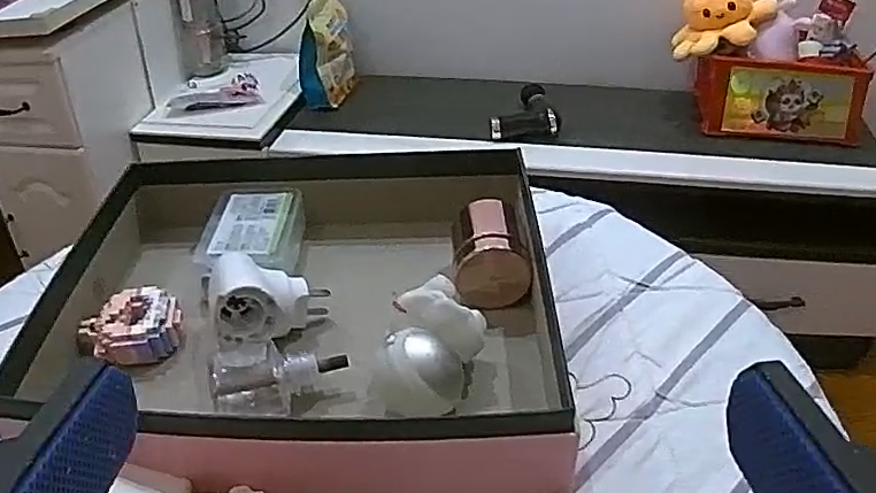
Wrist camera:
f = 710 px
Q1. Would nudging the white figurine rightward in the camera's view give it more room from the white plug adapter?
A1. Yes

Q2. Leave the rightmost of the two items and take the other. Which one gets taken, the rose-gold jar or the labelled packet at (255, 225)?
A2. The labelled packet

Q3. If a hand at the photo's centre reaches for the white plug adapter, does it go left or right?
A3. Left

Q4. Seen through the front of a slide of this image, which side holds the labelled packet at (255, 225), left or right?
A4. Left

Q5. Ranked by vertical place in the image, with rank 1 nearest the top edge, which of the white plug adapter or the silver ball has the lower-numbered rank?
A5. The white plug adapter

